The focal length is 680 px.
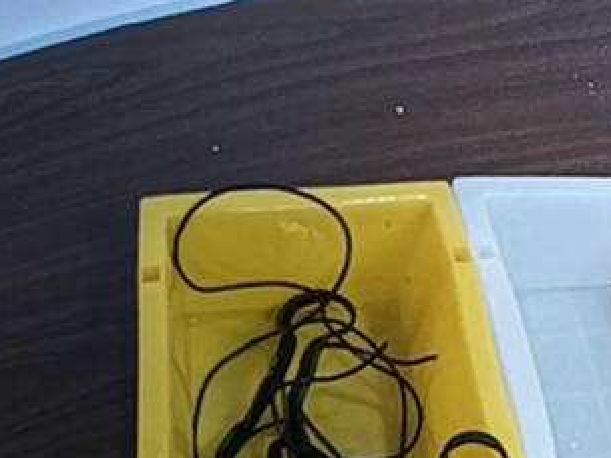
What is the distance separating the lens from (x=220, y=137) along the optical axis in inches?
14.81

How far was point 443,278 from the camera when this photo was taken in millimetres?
246

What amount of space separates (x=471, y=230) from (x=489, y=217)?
11 mm

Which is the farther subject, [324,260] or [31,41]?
[31,41]

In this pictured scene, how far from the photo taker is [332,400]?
28.4cm

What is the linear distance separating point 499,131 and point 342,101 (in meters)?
0.095

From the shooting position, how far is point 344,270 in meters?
0.272

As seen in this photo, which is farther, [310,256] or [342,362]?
[342,362]

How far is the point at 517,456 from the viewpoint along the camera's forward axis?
19.9cm

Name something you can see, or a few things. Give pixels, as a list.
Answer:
- black cables [314,434]

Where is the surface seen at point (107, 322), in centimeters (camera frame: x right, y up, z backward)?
(-9.2, -4.3, -30.3)

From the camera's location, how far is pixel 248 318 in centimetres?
29.9

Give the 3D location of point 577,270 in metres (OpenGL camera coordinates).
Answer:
(0.133, -0.017, -0.314)

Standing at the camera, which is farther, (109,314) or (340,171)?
(340,171)

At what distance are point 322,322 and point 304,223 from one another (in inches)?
2.18

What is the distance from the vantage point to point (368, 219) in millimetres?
260

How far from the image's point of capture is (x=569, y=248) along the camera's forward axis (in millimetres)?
295

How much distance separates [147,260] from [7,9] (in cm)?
29.0
